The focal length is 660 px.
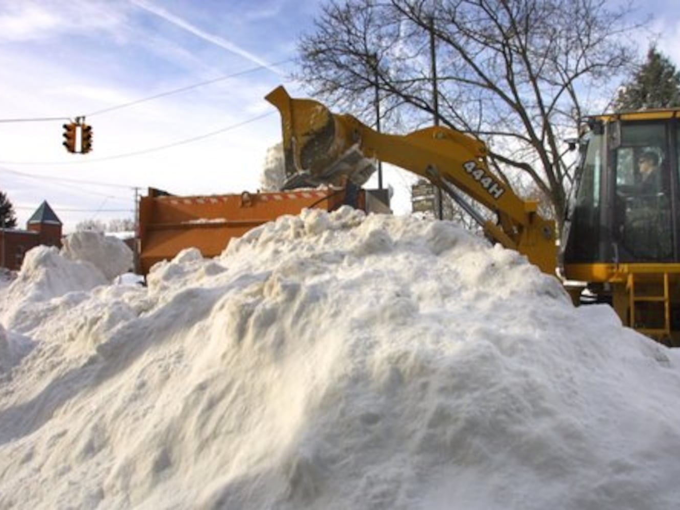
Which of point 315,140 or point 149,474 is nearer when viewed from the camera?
point 149,474

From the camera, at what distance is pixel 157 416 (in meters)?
3.65

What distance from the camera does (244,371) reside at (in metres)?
3.74

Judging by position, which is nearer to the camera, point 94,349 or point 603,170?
point 94,349

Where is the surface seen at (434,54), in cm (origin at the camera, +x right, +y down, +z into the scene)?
(286, -607, 1991)

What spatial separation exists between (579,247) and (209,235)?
501 cm

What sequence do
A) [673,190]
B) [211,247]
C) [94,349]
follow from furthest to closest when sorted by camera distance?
[211,247], [673,190], [94,349]

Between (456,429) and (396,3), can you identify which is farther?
(396,3)

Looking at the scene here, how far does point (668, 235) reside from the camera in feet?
22.9

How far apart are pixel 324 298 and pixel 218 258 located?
2.76 metres

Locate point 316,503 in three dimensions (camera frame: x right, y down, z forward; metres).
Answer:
(-0.10, 1.07, 2.83)

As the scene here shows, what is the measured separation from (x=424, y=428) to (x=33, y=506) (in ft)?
6.73

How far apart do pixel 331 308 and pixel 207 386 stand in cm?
85

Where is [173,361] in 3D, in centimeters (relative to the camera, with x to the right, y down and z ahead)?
(-105, 67, 418)

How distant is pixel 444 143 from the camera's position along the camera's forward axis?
7.39 meters

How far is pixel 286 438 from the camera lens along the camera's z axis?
3.09m

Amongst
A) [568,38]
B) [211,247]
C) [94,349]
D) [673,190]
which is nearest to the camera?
[94,349]

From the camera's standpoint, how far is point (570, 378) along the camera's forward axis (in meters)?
3.41

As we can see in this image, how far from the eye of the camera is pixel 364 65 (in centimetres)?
1997

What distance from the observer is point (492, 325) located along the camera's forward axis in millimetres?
3811

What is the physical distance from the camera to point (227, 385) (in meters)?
3.68

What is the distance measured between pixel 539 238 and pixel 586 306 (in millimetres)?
2039

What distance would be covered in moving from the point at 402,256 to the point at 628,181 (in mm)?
3537
